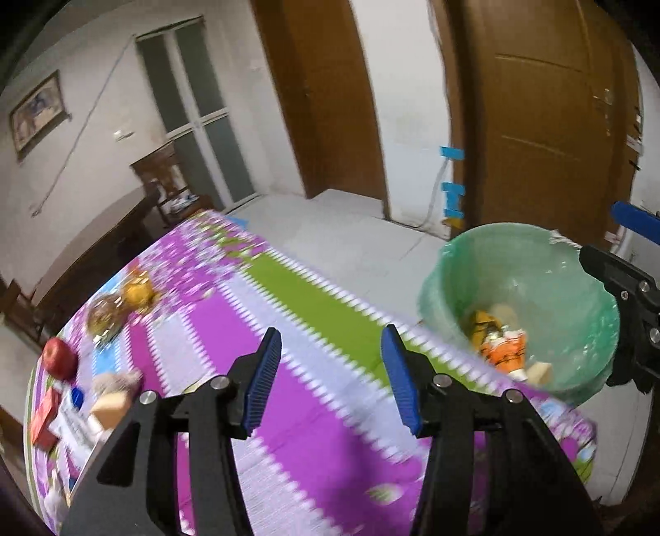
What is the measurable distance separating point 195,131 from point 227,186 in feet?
2.24

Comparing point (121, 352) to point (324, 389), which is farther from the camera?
point (121, 352)

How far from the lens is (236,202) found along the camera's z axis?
2469mm

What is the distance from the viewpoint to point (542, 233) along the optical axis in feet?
0.86

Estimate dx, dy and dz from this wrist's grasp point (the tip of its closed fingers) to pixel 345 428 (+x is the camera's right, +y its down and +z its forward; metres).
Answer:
(0.009, 0.072, 0.020)

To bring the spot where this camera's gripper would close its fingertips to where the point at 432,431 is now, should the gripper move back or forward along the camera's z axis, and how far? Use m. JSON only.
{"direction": "back", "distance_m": 0.074}

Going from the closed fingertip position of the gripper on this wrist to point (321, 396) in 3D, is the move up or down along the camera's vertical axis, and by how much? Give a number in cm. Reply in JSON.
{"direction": "down", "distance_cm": 5.7}

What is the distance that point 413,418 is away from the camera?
6.1 cm

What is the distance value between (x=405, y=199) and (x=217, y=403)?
158.2 cm

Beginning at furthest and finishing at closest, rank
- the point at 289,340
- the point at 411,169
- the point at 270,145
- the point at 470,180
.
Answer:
the point at 270,145, the point at 411,169, the point at 470,180, the point at 289,340

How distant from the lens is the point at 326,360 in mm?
196

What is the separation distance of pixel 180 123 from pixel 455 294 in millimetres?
2499

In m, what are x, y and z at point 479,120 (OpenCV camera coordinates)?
(0.776, -0.809, 0.991)

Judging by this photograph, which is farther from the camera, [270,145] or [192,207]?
[270,145]

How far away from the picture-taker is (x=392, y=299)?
1.20m

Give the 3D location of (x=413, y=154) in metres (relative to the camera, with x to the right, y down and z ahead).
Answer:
(0.442, -0.653, 1.235)

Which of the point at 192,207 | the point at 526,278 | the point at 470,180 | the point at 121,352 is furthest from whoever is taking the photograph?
the point at 192,207

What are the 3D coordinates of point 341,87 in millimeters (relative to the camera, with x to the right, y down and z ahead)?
(61, -1323, 1448)

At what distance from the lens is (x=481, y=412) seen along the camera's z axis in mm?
57

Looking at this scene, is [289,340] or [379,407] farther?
[289,340]

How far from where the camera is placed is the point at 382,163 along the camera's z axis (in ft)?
4.71

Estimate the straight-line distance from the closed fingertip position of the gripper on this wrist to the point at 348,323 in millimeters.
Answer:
92

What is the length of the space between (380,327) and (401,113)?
1.31 meters

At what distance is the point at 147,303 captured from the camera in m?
0.31

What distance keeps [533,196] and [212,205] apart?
2.15 metres

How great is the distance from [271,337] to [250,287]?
196 millimetres

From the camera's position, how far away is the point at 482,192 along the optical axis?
1259mm
